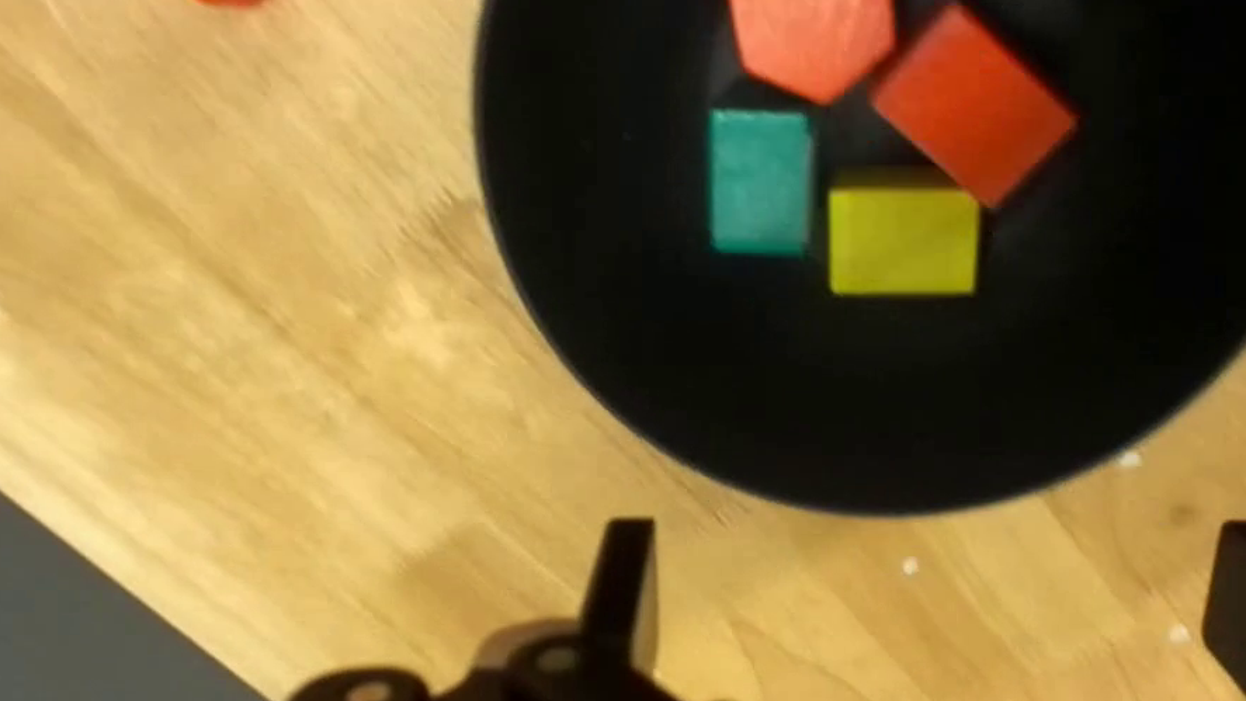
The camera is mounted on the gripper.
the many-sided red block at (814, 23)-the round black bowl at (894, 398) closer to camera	the many-sided red block
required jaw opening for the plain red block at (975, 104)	3.8 cm
